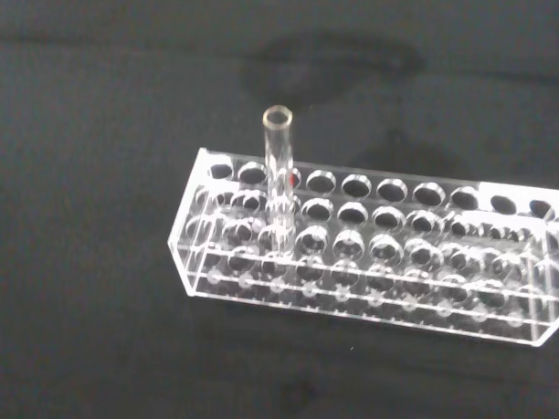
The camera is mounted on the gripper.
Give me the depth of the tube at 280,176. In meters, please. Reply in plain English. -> I'd estimate 0.341 m.
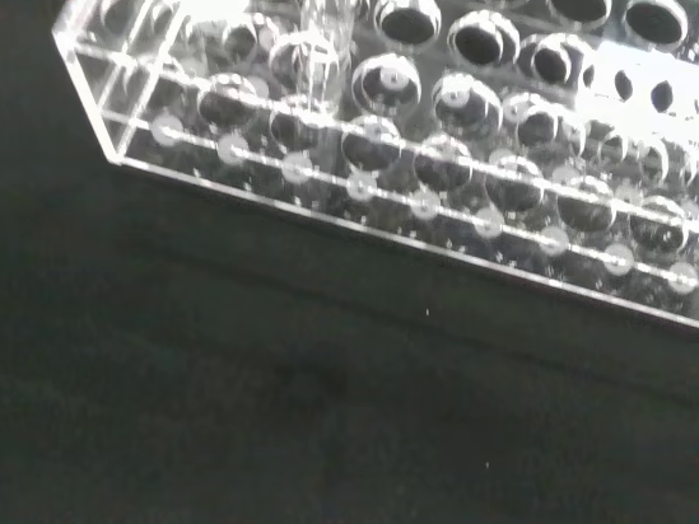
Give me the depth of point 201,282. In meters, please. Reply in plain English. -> I'd estimate 0.265 m.
